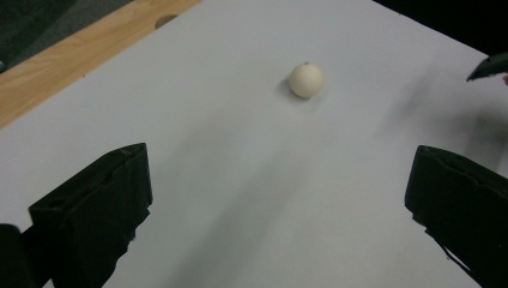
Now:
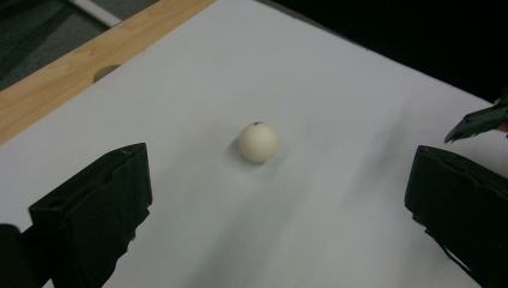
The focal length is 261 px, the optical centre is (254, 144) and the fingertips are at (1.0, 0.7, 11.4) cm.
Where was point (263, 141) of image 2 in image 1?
[311, 79]
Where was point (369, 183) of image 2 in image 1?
[395, 125]
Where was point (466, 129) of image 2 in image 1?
[486, 66]
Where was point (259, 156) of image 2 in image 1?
[306, 92]
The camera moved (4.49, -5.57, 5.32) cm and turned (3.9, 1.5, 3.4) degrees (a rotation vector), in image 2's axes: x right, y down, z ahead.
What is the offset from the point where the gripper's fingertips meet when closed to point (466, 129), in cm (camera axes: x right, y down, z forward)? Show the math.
Same point in image 1: (486, 66)
Lens distortion: small
With the camera's turn undone = (486, 66) rotated by (-3.9, -1.5, -3.4) degrees = (466, 74)
Disparity in y = 74 − 129 = -55 px
Pixels from centre = 74 − 144 = -70 px
Depth = (focal length × move down − pixels from centre × move ahead) / disparity = (261 × (-5.57) − (-70) × 5.32) / (-55) = (-1453.77 − (-372.4)) / (-55) = -1081.37 / (-55) = 19.7 cm
Right of the camera ≈ 16.2 cm
Down from the camera ≈ -1.2 cm
Offset = (right, down, depth) − fingertips = (16.2, -1.2, 19.7) − (1.0, 0.7, 11.4) = (15.2, -1.9, 8.3) cm
Between the fingers? no
